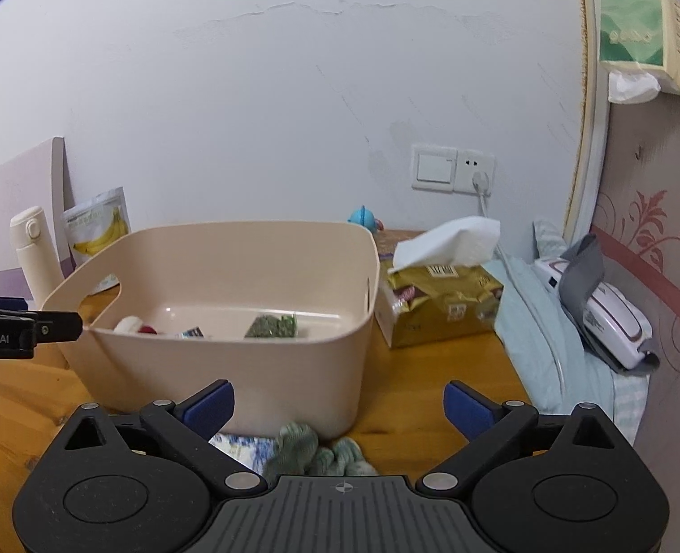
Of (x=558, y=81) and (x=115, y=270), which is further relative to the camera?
(x=558, y=81)

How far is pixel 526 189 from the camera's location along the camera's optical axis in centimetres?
63.5

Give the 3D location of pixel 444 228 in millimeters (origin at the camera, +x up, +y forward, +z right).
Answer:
(56, 362, 117)

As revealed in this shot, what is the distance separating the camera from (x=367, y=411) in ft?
0.913

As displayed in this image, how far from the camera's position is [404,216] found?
671mm

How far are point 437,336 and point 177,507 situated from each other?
339mm

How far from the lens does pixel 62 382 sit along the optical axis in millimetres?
283

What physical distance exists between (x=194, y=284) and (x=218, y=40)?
471 millimetres

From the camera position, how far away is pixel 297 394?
0.204 meters

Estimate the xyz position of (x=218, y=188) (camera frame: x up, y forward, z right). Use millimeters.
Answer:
(182, 633, -245)

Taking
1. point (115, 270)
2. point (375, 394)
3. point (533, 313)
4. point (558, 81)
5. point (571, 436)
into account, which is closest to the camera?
point (571, 436)

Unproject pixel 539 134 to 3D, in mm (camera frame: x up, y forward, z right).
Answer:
(313, 575, 419)

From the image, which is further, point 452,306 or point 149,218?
point 149,218

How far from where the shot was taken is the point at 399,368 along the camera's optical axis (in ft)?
1.073

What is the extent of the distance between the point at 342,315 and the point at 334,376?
0.614 feet

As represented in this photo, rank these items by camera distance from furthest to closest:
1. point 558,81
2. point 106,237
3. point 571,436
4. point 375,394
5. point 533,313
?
1. point 558,81
2. point 106,237
3. point 533,313
4. point 375,394
5. point 571,436

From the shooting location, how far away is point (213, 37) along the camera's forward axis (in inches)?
19.06

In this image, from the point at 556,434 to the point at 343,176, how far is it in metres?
0.609

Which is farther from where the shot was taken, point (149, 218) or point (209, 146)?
point (149, 218)

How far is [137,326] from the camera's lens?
31.2 centimetres

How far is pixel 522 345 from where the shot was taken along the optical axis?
357 millimetres

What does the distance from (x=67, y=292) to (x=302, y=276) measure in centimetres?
26.4

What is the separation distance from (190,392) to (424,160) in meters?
0.573
